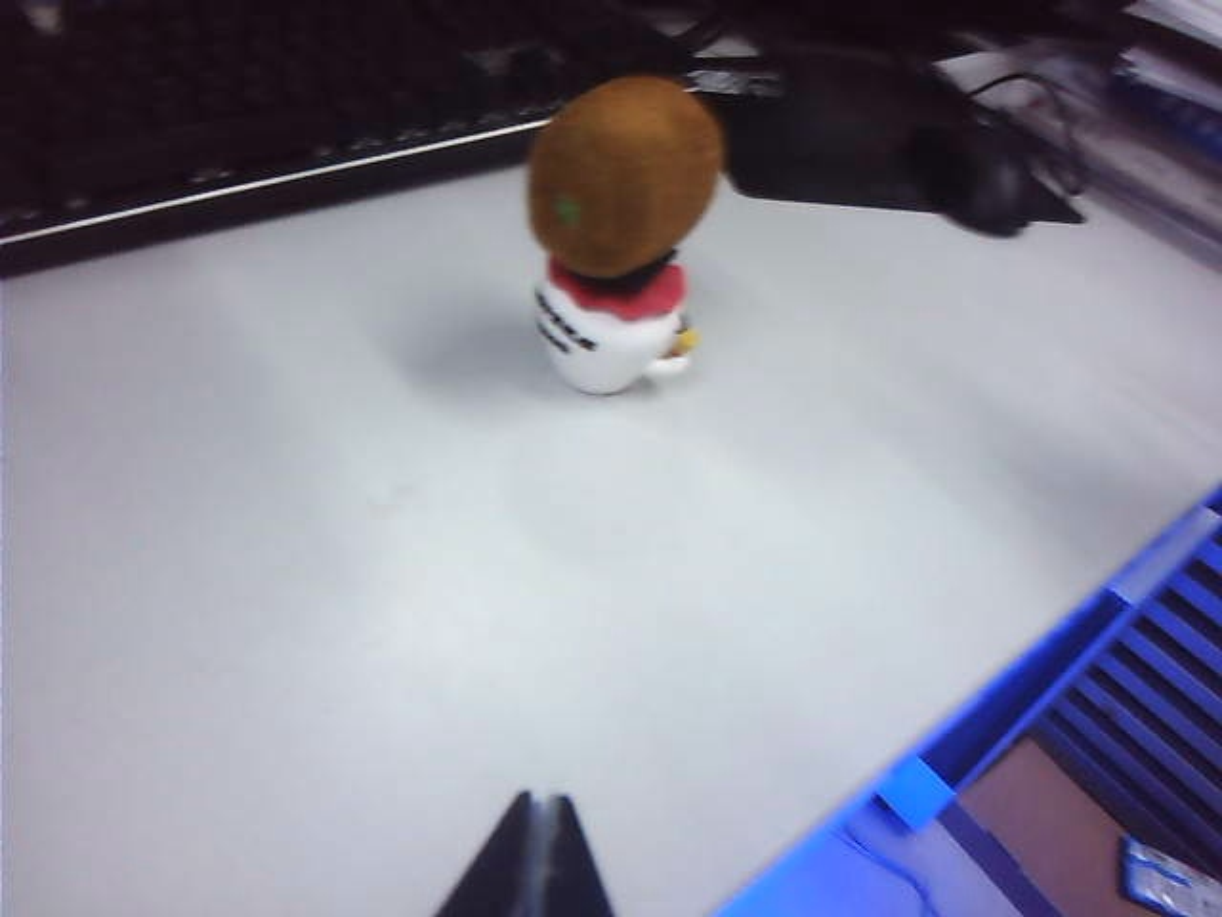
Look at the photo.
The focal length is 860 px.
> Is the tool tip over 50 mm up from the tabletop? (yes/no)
Yes.
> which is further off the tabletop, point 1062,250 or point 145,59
It's point 145,59.
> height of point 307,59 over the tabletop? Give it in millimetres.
It's 42 mm up.
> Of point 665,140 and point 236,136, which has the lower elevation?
It's point 236,136.
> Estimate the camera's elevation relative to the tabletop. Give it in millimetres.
The camera is at 202 mm.
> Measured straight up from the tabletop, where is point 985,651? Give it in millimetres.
It's 0 mm up.
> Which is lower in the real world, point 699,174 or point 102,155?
Point 102,155 is lower.
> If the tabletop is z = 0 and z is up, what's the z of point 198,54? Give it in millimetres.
Its height is 42 mm.
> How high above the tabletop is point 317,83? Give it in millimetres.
It's 39 mm up.
